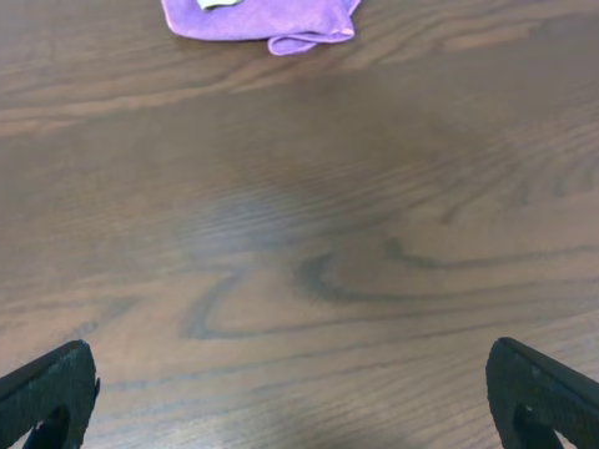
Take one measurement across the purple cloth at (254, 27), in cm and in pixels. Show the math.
Real span ≈ 18.2 cm
Edge pixels: (170, 27), (353, 27)
Span in the image = 353 − 170 = 183 px
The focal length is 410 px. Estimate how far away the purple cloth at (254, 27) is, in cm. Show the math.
Depth = focal length × real span ÷ span in the image = 410 × 18.2 ÷ 183 = 40.8 cm
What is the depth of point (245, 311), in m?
0.315
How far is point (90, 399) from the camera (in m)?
0.096
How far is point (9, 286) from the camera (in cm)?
32.0
